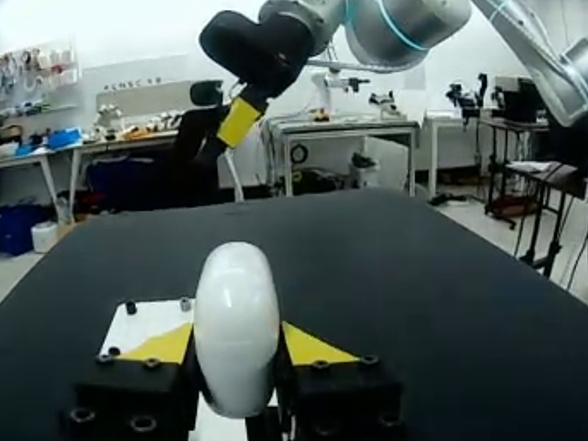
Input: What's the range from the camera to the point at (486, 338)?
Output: 30.5cm.
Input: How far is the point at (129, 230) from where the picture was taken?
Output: 60.4cm.
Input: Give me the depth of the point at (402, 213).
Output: 64.1cm.
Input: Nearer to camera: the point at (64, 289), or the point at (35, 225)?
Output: The point at (64, 289).
